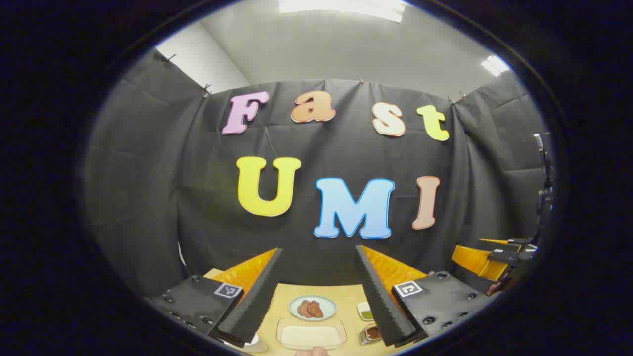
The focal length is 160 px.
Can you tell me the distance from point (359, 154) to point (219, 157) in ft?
2.609

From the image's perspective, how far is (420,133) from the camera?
680mm

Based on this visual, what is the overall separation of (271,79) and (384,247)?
297.0 centimetres

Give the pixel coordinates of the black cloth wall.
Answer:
(149, 173)

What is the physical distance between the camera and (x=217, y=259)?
71.6cm

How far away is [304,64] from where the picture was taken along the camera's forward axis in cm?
172.7

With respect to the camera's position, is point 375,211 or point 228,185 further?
point 228,185

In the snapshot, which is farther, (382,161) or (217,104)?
(217,104)

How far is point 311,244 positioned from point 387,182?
49.2cm

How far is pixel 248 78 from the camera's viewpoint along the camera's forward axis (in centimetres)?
203.5

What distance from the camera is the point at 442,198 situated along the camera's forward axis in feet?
1.966

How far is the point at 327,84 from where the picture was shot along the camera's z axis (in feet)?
2.782

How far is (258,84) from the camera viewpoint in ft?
2.988

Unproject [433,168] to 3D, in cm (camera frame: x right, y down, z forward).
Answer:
(59.3, -6.5, 64.1)

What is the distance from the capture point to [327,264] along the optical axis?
702 millimetres

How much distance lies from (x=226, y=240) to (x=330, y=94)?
3.778 ft

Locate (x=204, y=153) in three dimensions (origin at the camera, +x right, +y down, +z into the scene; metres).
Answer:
(-0.726, -0.195, 0.821)

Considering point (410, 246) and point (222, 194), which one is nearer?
point (410, 246)
